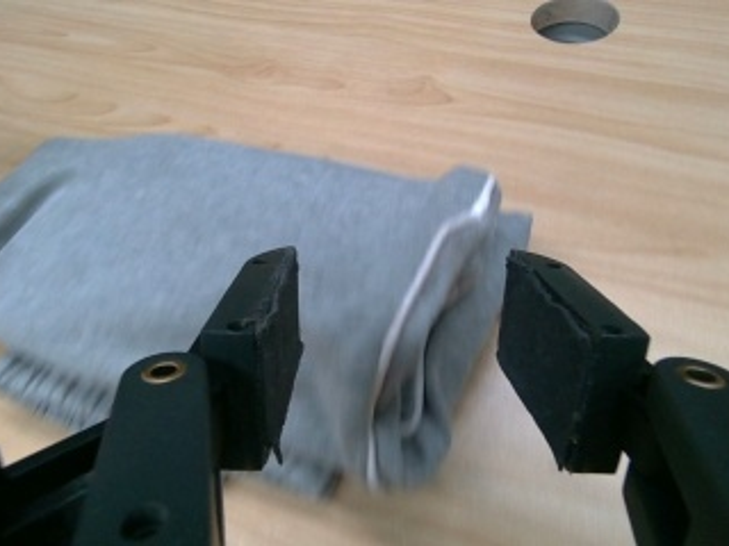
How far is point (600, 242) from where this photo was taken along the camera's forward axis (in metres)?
0.211

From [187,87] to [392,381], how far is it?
0.852 ft

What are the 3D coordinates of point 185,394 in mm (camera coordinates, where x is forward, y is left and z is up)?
(64, 23, -16)

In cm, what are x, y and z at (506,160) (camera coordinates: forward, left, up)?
(24.5, -7.0, 5.6)

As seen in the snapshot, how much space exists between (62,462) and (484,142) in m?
0.234

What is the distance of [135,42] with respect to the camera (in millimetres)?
371

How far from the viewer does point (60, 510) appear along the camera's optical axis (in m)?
0.061

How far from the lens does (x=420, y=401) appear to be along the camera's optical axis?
0.169 metres

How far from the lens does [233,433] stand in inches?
3.02

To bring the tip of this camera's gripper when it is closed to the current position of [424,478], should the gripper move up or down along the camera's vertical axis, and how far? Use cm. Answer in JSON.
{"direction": "down", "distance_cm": 6.5}

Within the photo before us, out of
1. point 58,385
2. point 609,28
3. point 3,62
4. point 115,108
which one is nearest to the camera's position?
point 58,385

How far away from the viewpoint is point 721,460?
0.054 m

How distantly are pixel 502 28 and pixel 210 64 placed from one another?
0.193 m

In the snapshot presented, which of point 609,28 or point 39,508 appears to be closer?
point 39,508

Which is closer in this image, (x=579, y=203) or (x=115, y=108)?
(x=579, y=203)

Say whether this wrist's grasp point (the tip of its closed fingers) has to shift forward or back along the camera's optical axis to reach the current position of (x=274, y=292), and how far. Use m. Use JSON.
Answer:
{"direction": "back", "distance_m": 0.027}

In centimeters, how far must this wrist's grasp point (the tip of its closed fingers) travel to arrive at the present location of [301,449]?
8.8

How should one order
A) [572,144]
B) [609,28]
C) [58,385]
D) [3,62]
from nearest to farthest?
[58,385]
[572,144]
[609,28]
[3,62]

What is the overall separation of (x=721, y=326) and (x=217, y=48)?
0.336m

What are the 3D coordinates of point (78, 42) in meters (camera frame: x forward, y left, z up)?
(0.385, 0.225, 0.182)

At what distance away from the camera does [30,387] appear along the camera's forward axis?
0.693 ft

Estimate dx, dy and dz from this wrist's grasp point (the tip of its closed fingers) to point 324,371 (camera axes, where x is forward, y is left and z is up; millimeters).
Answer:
(60, 22, -28)

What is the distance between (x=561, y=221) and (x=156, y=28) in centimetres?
33.7

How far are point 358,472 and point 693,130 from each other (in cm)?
22.0

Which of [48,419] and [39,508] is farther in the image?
[48,419]

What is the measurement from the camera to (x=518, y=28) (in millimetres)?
301

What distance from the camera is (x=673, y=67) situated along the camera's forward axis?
261 millimetres
